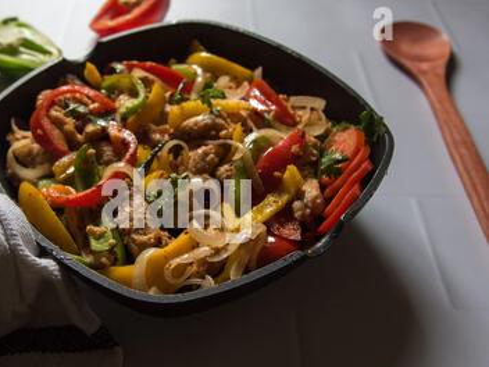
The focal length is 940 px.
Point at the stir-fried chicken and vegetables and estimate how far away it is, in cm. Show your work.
Position in the image: (179, 153)
Edges: (7, 167), (368, 173)
Apparent size = sqrt((368 - 7)**2 + (173 - 167)**2) = 361 px
Physical size ~ 22.4 cm
Distance = focal length * physical size / apparent size = 940 * 22.4 / 361 = 58.3 cm
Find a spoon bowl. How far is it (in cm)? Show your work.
Position in the image: (417, 45)
Edges: (382, 41), (450, 49)
Apparent size = sqrt((450 - 382)**2 + (49 - 41)**2) = 68 px
Physical size ~ 5.5 cm
Distance = focal length * physical size / apparent size = 940 * 5.5 / 68 = 76.0 cm
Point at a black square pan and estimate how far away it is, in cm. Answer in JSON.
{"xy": [166, 49], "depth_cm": 67.6}
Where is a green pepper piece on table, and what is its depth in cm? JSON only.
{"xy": [15, 47], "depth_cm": 71.5}
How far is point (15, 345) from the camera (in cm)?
53.6
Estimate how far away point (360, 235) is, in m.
0.611
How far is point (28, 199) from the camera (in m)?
0.549
